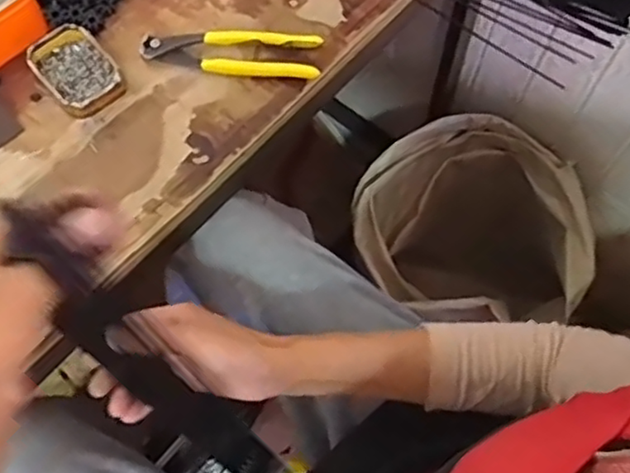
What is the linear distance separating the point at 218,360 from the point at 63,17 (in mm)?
368

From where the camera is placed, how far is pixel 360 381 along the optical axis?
0.496m

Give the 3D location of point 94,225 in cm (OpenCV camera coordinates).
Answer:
(-12.7, -0.6, 37.2)

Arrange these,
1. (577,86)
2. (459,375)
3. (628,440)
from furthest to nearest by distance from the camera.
1. (577,86)
2. (459,375)
3. (628,440)

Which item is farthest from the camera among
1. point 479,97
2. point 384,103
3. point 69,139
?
point 384,103

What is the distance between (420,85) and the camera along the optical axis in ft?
3.554

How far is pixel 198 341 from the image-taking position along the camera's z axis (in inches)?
18.56

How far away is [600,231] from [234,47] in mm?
668

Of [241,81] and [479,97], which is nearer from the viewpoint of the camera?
[241,81]

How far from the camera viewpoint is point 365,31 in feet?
2.044

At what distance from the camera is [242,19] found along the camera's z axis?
2.034ft

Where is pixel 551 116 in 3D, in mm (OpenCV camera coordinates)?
(328, -167, 900)

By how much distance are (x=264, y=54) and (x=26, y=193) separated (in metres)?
0.244

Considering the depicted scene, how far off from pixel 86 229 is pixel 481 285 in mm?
953

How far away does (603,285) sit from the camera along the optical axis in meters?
1.057

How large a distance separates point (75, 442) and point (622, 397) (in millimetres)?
426

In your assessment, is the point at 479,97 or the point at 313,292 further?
the point at 479,97

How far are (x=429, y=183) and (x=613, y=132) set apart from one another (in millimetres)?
277

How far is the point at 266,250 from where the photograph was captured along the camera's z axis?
0.584 meters

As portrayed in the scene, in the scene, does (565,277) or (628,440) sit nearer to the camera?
(628,440)

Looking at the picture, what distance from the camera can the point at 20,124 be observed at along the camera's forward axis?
0.580 metres

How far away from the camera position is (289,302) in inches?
22.85

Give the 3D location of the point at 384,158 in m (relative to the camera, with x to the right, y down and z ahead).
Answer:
(0.101, -0.113, 0.936)
